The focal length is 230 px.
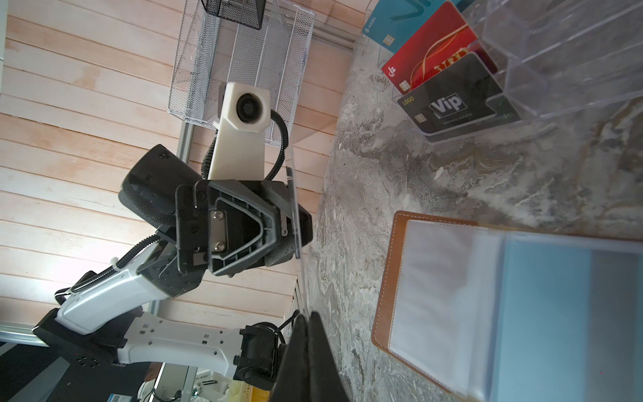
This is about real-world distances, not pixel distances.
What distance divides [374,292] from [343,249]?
5.32 inches

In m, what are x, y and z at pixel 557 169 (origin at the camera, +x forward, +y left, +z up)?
(0.126, -0.141, 0.015)

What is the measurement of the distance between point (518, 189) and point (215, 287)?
2.625ft

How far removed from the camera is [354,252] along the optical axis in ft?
1.19

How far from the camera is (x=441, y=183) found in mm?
208

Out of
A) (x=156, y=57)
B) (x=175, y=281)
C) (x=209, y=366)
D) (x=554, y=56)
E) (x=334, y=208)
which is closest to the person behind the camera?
(x=554, y=56)

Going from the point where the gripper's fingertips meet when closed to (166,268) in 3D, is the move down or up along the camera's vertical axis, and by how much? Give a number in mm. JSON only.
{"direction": "down", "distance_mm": 25}

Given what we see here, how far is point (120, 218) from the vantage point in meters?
0.68

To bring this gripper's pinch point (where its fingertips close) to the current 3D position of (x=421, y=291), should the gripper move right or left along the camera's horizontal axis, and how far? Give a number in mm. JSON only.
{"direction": "right", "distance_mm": 83}

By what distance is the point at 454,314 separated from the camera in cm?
14.4

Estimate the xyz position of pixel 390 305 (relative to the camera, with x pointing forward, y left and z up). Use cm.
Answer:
(17.0, -6.4, -7.7)

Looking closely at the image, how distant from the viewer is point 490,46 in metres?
0.14

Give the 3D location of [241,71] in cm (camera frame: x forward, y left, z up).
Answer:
(57.5, 16.5, 30.2)

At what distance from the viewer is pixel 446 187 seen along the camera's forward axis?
201mm

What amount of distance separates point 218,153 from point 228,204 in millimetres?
45

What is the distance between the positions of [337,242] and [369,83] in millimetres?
312

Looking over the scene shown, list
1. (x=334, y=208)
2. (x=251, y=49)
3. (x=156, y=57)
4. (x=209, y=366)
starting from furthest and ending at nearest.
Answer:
(x=156, y=57), (x=251, y=49), (x=334, y=208), (x=209, y=366)

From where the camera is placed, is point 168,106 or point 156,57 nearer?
point 168,106

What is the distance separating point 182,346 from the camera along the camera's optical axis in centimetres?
38.8

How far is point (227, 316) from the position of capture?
762 millimetres

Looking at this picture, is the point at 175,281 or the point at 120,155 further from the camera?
the point at 120,155

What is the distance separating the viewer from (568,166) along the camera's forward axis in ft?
0.40

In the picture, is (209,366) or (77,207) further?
(77,207)

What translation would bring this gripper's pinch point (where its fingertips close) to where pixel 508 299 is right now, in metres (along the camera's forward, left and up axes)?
(0.032, -0.115, -0.003)

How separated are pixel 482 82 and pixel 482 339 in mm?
151

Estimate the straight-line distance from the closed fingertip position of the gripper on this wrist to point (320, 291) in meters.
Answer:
0.43

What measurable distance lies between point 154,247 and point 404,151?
0.33 meters
